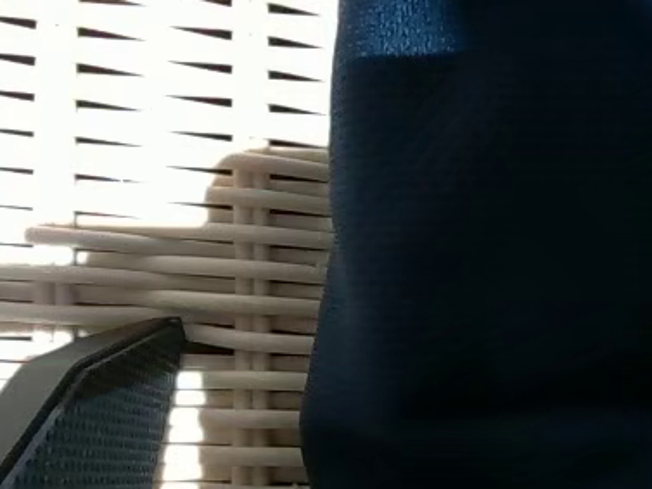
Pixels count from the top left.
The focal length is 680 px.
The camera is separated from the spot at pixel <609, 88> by 7.9 cm.
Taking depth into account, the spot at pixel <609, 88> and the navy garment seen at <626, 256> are 2.1 cm apart.
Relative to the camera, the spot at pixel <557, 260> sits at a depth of 8.2 cm.
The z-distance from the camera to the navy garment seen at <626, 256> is 8.2 cm.
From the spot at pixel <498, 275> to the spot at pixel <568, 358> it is 1.4 cm.
